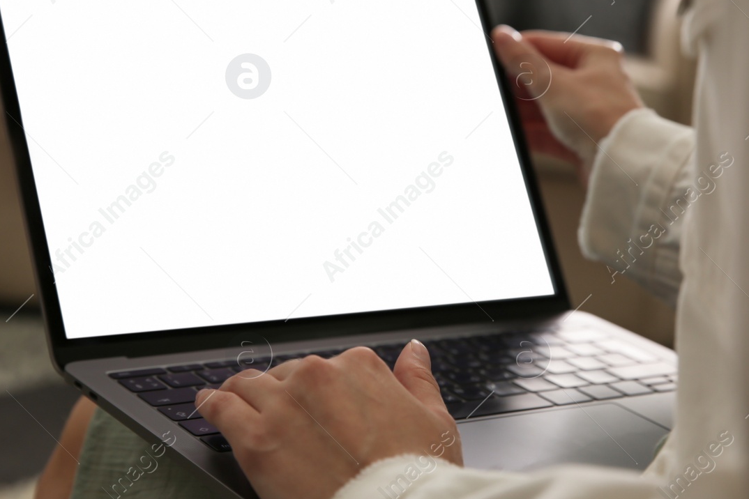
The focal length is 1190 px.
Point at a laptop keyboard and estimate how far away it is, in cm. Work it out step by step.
Pixel: (453, 369)
Endpoints: (118, 382), (672, 364)
Size in pixels = sqrt((672 - 118)^2 + (382 - 364)^2) = 554 px
True size ≈ 25.2 cm
Distance = focal length * true size / size in pixels = 1190 * 25.2 / 554 = 54.1 cm
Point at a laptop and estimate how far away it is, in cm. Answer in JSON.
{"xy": [295, 205], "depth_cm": 55.9}
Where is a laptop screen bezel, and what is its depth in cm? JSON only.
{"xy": [266, 329], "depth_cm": 53.7}
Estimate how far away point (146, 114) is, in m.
0.539
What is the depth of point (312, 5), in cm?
59.3
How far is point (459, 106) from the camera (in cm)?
61.7
